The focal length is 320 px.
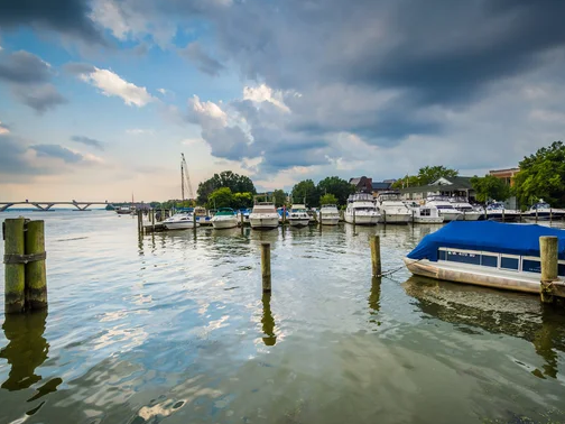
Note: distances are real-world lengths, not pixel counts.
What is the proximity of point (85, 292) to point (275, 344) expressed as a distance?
9.16 m

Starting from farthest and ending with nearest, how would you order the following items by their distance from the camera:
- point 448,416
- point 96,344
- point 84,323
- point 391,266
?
point 391,266, point 84,323, point 96,344, point 448,416

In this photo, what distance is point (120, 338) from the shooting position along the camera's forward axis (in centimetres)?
824

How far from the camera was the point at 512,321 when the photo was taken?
30.6ft

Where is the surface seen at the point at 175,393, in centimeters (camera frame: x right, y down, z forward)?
(-197, 332, 583)

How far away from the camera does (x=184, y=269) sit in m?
17.0

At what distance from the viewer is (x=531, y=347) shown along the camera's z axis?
7795mm

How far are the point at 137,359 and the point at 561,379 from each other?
8.64 meters

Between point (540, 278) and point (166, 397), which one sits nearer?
point (166, 397)

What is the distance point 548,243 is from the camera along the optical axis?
33.0ft

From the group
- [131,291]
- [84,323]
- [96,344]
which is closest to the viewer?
[96,344]

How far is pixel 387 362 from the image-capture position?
7.00 metres

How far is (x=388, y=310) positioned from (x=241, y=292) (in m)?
5.46

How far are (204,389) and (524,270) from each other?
1157cm

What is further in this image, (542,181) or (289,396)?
(542,181)

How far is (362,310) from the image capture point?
1041cm

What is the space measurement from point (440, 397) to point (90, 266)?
61.6 ft

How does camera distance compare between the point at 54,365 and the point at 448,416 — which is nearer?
the point at 448,416

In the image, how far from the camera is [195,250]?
2420 cm

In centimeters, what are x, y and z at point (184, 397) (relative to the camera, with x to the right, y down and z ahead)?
(-176, 332, 570)

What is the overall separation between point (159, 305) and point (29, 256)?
13.5 feet

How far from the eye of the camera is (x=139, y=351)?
746cm

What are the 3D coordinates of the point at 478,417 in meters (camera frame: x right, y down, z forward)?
(3.10, 3.27, 5.26)
